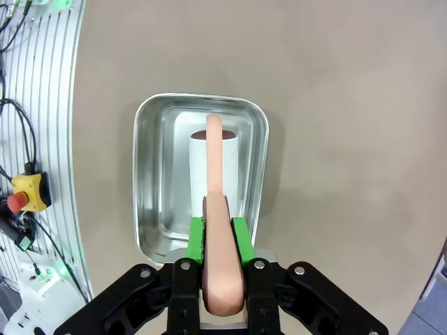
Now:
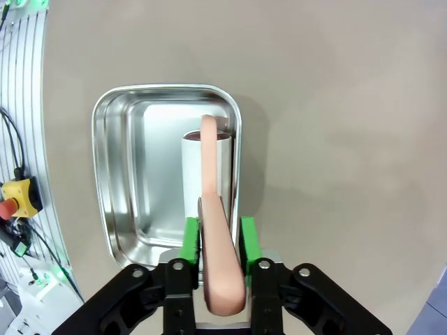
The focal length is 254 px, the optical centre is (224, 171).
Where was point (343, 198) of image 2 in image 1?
[346, 203]
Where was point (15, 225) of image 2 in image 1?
[21, 219]
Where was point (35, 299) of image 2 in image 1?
[37, 294]
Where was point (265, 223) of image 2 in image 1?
[277, 223]
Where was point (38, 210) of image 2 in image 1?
[46, 205]
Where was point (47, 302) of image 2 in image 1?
[49, 297]
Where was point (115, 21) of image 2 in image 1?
[152, 31]
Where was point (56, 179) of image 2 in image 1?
[80, 175]
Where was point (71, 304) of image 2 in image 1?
[73, 301]
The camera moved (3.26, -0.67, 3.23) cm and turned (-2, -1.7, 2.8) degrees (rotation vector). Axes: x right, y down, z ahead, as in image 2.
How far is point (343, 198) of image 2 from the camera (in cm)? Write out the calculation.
In image 1: (346, 203)
Lens distortion: too large to triangulate
Depth ≈ 25.6 cm
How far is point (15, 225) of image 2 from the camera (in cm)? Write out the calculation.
In image 1: (21, 219)
Lens distortion: too large to triangulate
Depth ≈ 45.9 cm
